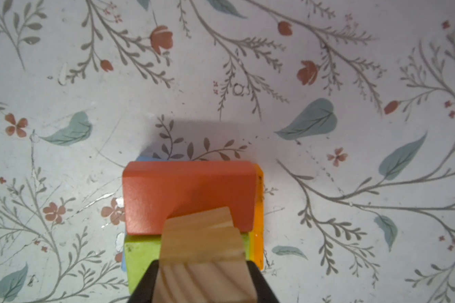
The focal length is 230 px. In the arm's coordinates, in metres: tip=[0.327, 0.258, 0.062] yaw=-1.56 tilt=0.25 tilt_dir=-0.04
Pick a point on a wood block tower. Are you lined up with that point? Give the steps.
Wood block tower: pixel (186, 188)
Spot straight below the gripper: (201, 274)
Gap right in the picture ~ -0.007 m
Gap up in the picture ~ 0.029 m
Picture right, in the arm's axes = (cos(yaw), sin(yaw)) = (cos(-1.56), sin(-1.56)) = (0.011, -1.000)
Picture up, in the arm's axes = (-sin(yaw), cos(yaw)) = (1.000, 0.011)
Move = gap right * picture right + gap up * picture up = -0.007 * (0.011, -1.000) + 0.029 * (1.000, 0.011) = (0.029, 0.007) m
Goal = tip + move = (0.327, 0.258) + (0.029, 0.007) = (0.356, 0.265) m
Length of the move = sqrt(0.029**2 + 0.007**2) = 0.030 m
Lined up (within 0.02 m)? 0.030 >= 0.02, so no
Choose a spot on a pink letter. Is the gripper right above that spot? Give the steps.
Pink letter: pixel (202, 302)
Spot straight below the gripper: (201, 274)
Gap right in the picture ~ 0.000 m
Gap up in the picture ~ 0.015 m, after correcting for the viewing angle (in raw pixels, the point is below the landing spot)
Picture right, in the arm's axes = (cos(yaw), sin(yaw)) = (cos(-1.56), sin(-1.56)) = (0.011, -1.000)
Picture up, in the arm's axes = (-sin(yaw), cos(yaw)) = (1.000, 0.011)
Move = gap right * picture right + gap up * picture up = 0.000 * (0.011, -1.000) + 0.015 * (1.000, 0.011) = (0.015, 0.000) m
Goal = tip + move = (0.327, 0.258) + (0.015, 0.000) = (0.342, 0.258) m
Length of the move = sqrt(0.015**2 + 0.000**2) = 0.015 m
Lined up (within 0.02 m)? 0.015 < 0.02, so yes
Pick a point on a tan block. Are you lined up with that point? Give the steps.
Tan block: pixel (202, 234)
Spot straight below the gripper: (201, 274)
Gap right in the picture ~ 0.000 m
Gap up in the picture ~ 0.018 m
Picture right, in the arm's axes = (cos(yaw), sin(yaw)) = (cos(-1.56), sin(-1.56)) = (0.011, -1.000)
Picture up, in the arm's axes = (-sin(yaw), cos(yaw)) = (1.000, 0.011)
Move = gap right * picture right + gap up * picture up = 0.000 * (0.011, -1.000) + 0.018 * (1.000, 0.011) = (0.018, 0.000) m
Goal = tip + move = (0.327, 0.258) + (0.018, 0.000) = (0.345, 0.258) m
Length of the move = sqrt(0.018**2 + 0.000**2) = 0.018 m
Lined up (within 0.02 m)? 0.018 < 0.02, so yes
